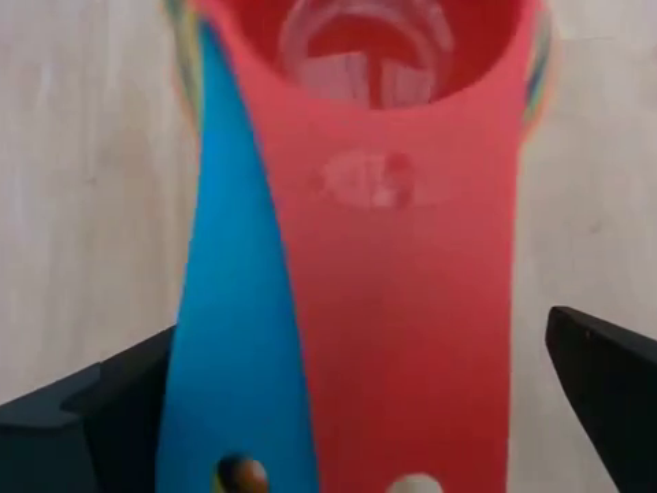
As for the point at (277, 467) and the point at (126, 344), the farther away is the point at (126, 344).
The depth of the point at (22, 460) is 5.0 cm.
Between the point at (196, 448) and the point at (126, 344), the distance is 7.3 cm.
